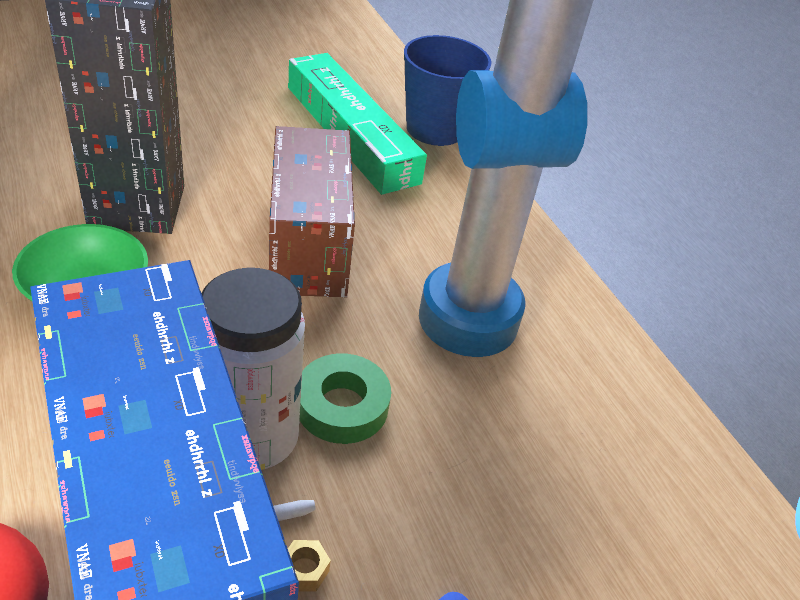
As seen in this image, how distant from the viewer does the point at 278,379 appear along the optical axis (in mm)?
478

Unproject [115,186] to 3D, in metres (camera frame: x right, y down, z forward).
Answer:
(-0.228, -0.091, 0.659)

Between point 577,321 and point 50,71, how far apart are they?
0.598 meters

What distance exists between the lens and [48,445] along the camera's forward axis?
53.4cm

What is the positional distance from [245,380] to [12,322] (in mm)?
241

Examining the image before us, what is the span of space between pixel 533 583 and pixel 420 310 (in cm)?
22.9

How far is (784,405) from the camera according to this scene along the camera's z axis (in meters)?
1.593

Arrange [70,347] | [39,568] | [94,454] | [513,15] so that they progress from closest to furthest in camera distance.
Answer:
[94,454], [70,347], [39,568], [513,15]

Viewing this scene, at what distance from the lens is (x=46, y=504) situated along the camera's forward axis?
0.504 metres

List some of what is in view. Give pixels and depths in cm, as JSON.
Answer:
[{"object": "box", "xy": [121, 109], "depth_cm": 61.1}]

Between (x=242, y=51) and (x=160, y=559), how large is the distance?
773 mm

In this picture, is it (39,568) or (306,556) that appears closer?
(39,568)

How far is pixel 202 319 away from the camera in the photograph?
1.104ft

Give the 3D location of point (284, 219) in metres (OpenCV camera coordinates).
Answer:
(-0.085, -0.059, 0.607)

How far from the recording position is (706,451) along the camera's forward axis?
0.596 m

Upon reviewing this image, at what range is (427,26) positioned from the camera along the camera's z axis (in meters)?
2.585

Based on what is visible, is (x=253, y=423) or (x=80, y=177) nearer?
(x=253, y=423)

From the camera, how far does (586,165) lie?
212.0 cm
